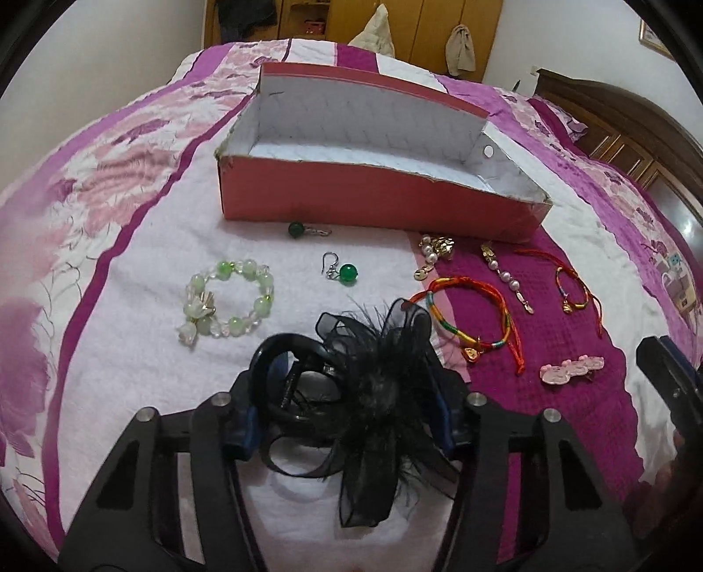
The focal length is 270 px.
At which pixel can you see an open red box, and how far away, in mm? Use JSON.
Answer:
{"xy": [377, 206], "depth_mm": 168}

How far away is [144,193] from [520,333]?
0.303 m

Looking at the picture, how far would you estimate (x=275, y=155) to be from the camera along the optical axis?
23.0 cm

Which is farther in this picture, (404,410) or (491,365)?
(491,365)

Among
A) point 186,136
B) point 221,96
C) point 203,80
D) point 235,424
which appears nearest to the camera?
point 235,424

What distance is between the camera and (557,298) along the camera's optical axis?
169 mm

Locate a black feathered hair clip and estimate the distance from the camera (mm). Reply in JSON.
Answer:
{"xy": [377, 387], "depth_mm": 81}

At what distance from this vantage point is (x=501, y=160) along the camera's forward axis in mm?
259

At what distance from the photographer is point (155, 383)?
0.294 feet

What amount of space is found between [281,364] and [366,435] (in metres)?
0.042

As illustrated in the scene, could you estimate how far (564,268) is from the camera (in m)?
0.195

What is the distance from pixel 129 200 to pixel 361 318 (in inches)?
8.25

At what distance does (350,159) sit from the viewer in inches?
9.74

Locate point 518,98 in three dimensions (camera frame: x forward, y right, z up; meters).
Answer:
(1.019, 0.958, 1.011)

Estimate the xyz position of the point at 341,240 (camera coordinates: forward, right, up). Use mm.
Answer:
(167, -3, 25)

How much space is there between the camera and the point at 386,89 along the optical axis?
236mm

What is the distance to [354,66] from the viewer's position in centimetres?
82.6

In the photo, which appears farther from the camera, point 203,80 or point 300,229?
point 203,80

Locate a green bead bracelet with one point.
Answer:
(229,299)

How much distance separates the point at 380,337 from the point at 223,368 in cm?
6.8
